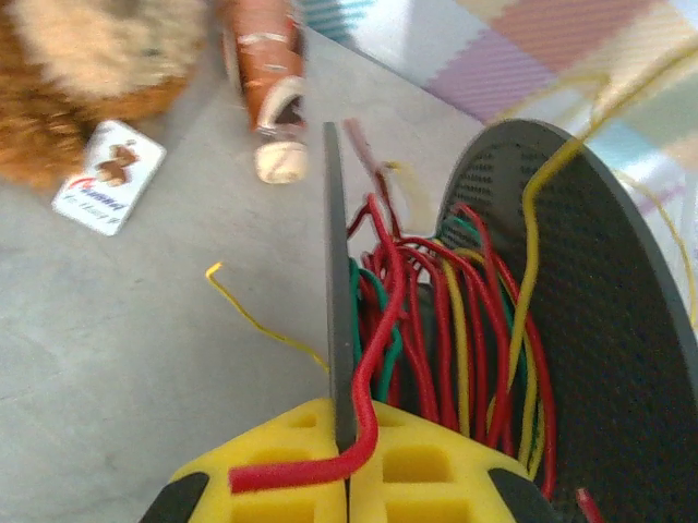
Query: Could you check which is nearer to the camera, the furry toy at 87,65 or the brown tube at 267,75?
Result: That would be the furry toy.
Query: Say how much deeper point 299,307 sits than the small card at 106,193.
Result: Looks like 5.0 cm.
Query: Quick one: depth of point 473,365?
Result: 13.1 cm from the camera.
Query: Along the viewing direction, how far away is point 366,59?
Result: 37.3 cm or so.
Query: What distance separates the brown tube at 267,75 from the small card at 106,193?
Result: My estimate is 11.7 cm.
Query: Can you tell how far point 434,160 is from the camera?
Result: Maybe 38.0 cm.
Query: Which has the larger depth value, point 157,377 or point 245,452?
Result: Point 157,377 sits farther back.
